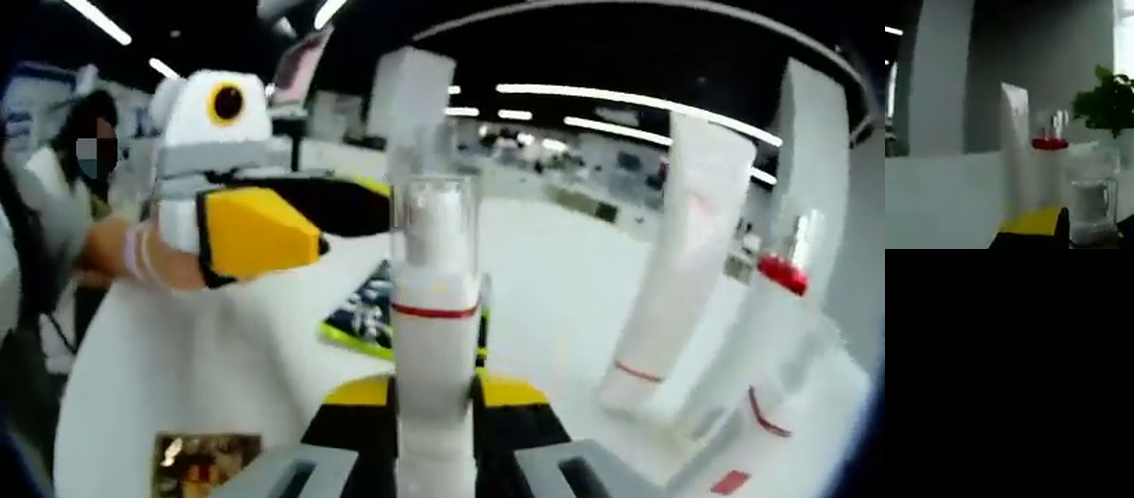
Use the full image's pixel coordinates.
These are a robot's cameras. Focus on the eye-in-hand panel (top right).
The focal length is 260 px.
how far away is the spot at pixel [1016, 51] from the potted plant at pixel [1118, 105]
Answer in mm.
2775 mm
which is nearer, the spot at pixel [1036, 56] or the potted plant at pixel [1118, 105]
the potted plant at pixel [1118, 105]
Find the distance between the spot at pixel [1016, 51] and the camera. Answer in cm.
351 cm
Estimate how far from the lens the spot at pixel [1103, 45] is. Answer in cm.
256 cm
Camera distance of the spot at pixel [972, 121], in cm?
413 cm
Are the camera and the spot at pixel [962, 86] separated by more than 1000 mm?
yes
